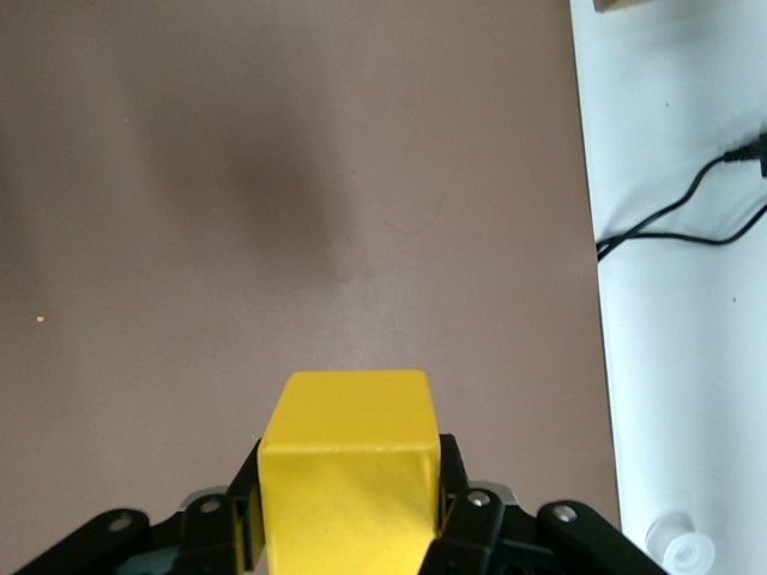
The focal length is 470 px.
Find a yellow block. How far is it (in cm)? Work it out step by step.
Pixel: (350, 443)
Edges: (259, 473), (438, 473)
Span in the image = 438 - 259 = 179 px
Physical span ≈ 4.8 cm
Distance from the camera = focal length × physical span / span in the image = 470 × 4.8 / 179 = 12.6 cm
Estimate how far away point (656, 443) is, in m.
0.474
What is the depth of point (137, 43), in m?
0.350
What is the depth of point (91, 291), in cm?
36.8
